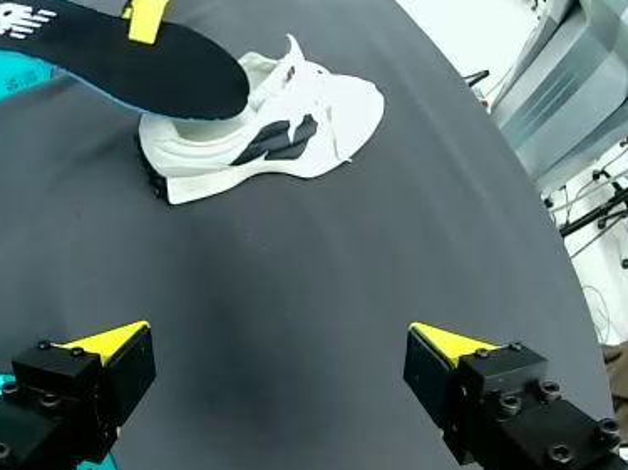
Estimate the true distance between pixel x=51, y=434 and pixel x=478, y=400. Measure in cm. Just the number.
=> 9.1
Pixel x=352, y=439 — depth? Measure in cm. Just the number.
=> 31.1
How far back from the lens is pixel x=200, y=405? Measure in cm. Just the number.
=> 29.1
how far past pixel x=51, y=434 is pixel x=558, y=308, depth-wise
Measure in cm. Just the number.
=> 37.9
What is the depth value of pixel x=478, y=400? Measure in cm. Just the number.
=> 7.3
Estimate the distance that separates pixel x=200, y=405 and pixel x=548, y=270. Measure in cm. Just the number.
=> 48.4
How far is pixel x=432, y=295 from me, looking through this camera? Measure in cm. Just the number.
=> 38.4
